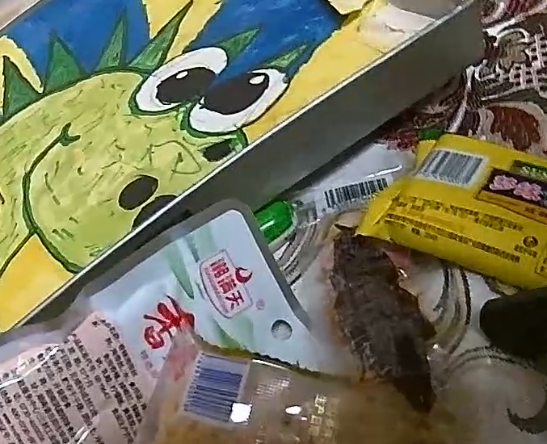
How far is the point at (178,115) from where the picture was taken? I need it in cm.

30.1 cm

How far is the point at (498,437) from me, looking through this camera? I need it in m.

0.143 m

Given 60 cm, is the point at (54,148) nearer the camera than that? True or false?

true

